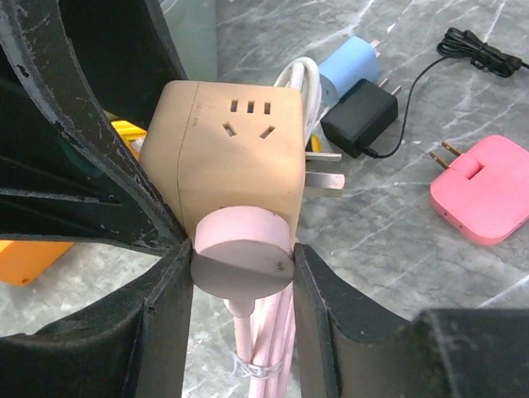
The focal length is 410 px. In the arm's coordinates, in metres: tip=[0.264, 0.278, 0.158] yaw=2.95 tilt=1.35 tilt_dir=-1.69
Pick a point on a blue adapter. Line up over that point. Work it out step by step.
Blue adapter: pixel (351, 62)
Going straight down, the gripper lands at: (247, 253)
Error right in the picture ≈ 0.040 m
Error up in the picture ≈ 0.181 m
Picture right, in the arm's axes = (cos(yaw), sin(yaw)) = (cos(2.95), sin(2.95)) = (-0.982, 0.190)
Picture up, in the arm's axes = (-sin(yaw), cos(yaw)) = (-0.190, -0.982)
Move = error right × picture right + error up × picture up = 0.040 × (-0.982, 0.190) + 0.181 × (-0.190, -0.982) = (-0.074, -0.170) m
Goal = tip + move = (0.264, 0.278) + (-0.074, -0.170) = (0.190, 0.108) m
Length of the move = √((-0.074)² + (-0.170)²) = 0.185 m
Lined up already (within 0.02 m)? 0.185 ≥ 0.02, so no
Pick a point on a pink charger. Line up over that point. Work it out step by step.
Pink charger: pixel (494, 188)
Going straight down, the gripper lands at: (247, 253)
Error right in the picture ≈ 0.118 m
Error up in the picture ≈ 0.076 m
Picture right, in the arm's axes = (cos(yaw), sin(yaw)) = (cos(2.95), sin(2.95)) = (-0.982, 0.190)
Picture up, in the arm's axes = (-sin(yaw), cos(yaw)) = (-0.190, -0.982)
Move = error right × picture right + error up × picture up = 0.118 × (-0.982, 0.190) + 0.076 × (-0.190, -0.982) = (-0.130, -0.052) m
Goal = tip + move = (0.264, 0.278) + (-0.130, -0.052) = (0.134, 0.226) m
Length of the move = √((-0.130)² + (-0.052)²) = 0.140 m
Lined up already (within 0.02 m)? 0.140 ≥ 0.02, so no
